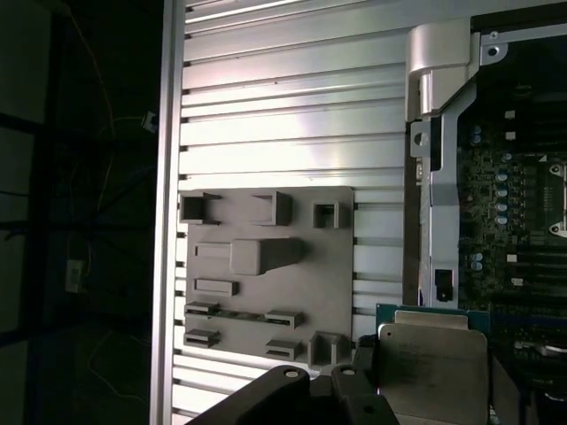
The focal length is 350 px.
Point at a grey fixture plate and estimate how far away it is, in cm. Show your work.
Pixel: (312, 288)
Opposite edges: (266, 189), (266, 356)
Size in the image = 356 - 189 = 167 px
Real size: about 17.1 cm
Distance = focal length * real size / size in the image = 350 * 17.1 / 167 = 35.8 cm
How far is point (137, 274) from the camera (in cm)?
141.7
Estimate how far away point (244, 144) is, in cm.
40.8
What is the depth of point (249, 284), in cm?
38.7
